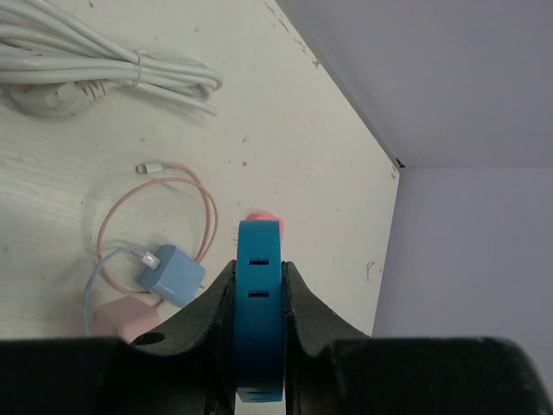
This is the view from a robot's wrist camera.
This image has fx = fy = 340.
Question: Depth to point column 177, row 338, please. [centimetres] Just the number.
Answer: 7.2

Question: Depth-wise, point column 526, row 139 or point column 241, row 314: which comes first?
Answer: point column 241, row 314

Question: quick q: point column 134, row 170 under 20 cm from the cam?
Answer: no

